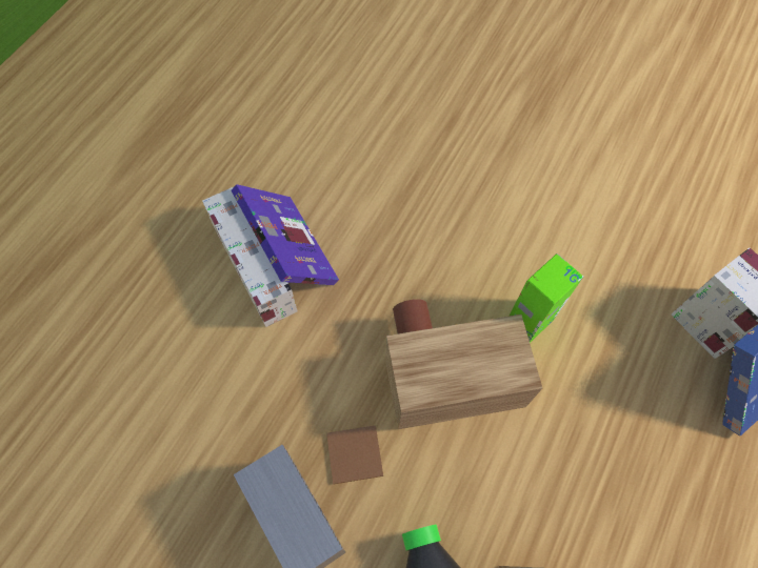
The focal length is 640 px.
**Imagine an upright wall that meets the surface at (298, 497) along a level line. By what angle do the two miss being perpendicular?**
0 deg.

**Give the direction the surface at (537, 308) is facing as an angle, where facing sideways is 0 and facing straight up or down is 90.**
0 deg.

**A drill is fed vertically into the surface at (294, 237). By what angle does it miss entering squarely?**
50 deg.

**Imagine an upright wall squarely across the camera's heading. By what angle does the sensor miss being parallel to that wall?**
65 deg.

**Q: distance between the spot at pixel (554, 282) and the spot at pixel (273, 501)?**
29 centimetres.

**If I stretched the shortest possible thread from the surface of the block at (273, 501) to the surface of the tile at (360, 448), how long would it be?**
2 centimetres.

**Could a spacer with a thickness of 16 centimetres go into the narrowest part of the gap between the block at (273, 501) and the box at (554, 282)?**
Yes.

